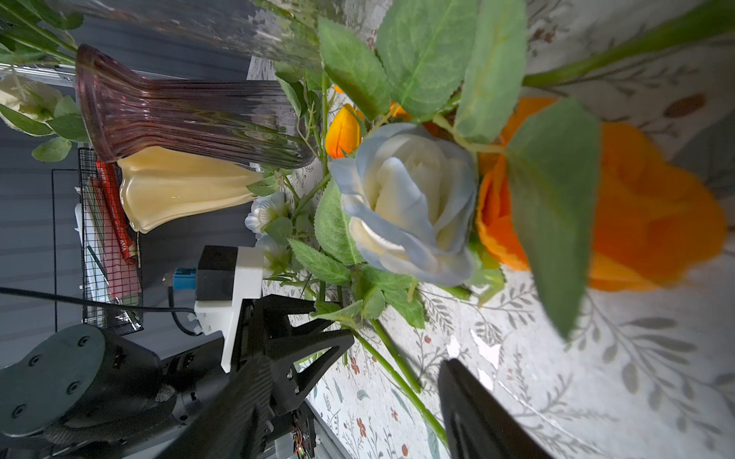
quick check: the orange tulip near (344,131) left or right of the tool tip
left

How far ahead, along the approach direction, is the orange tulip near (344,131) from the gripper fingers, in cm?
16.7 centimeters

Which vertical adjustment, up or down in the camera picture, aims the jaws straight at the orange tulip near (344,131)?
up

